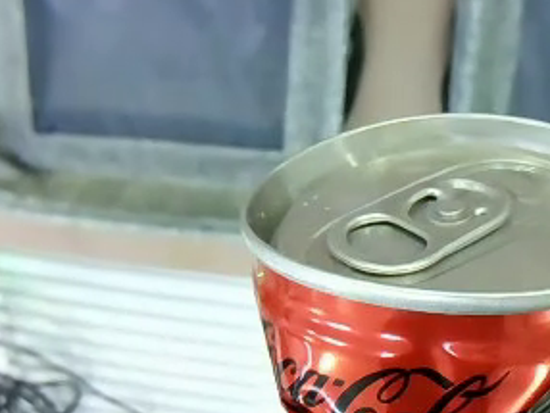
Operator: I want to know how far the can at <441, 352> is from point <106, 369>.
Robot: about 834 mm
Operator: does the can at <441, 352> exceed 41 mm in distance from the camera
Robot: yes
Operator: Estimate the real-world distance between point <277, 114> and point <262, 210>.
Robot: about 383 mm
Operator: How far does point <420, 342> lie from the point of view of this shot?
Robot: about 99 mm
